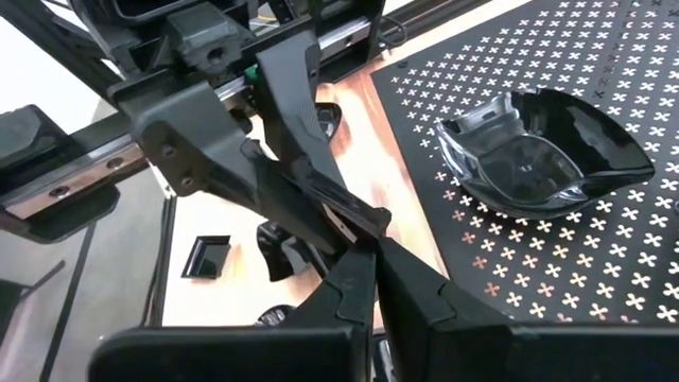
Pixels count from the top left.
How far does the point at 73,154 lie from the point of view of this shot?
0.126m.
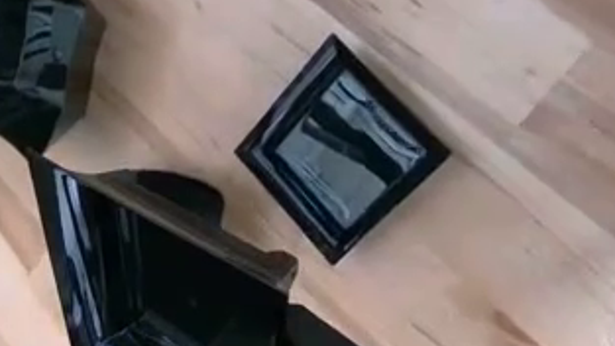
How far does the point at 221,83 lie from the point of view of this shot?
0.280m.
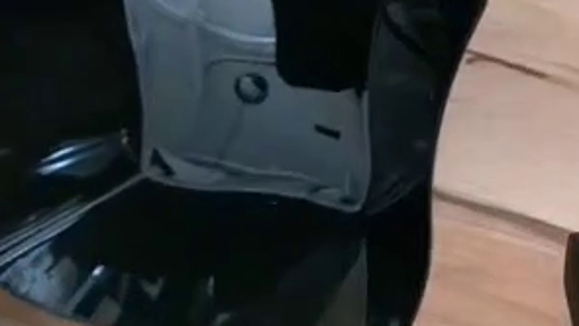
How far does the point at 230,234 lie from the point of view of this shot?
0.158m.
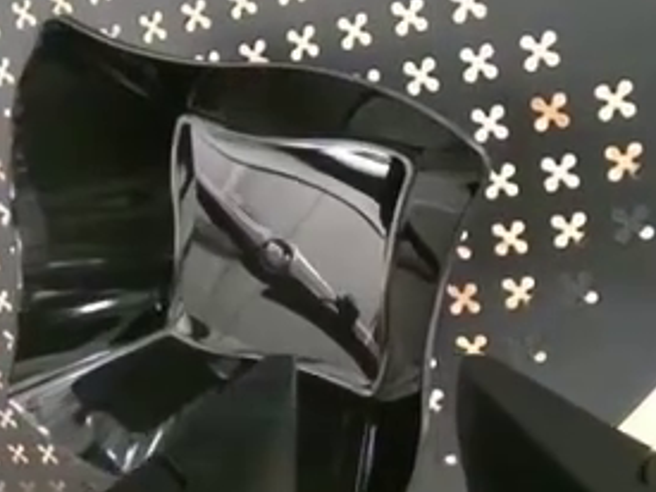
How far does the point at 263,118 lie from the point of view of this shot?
0.158m.
